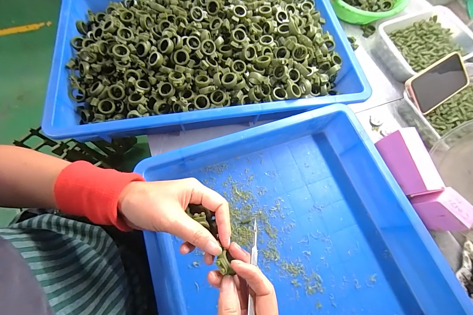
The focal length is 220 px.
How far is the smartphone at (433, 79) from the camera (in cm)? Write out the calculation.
Edge pixels: (412, 101), (464, 65)
Actual size parallel to the image plane ≈ 13.1 cm
Apparent size = sqrt((464 - 412)^2 + (101 - 65)^2) = 63 px
Depth = focal length * actual size / apparent size = 220 * 13.1 / 63 = 45.7 cm
